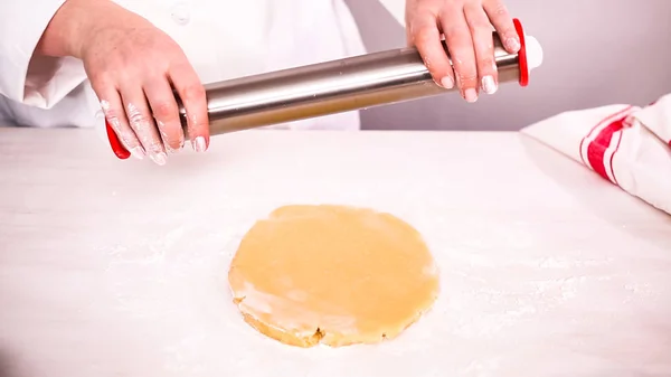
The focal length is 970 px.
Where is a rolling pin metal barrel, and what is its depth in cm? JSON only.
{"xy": [338, 86], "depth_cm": 89.5}
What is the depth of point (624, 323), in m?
0.89
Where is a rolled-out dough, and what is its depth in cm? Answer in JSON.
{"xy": [331, 276], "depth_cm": 91.2}
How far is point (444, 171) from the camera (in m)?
1.08
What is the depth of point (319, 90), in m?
0.89
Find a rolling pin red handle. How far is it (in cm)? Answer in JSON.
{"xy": [522, 54], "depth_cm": 90.6}
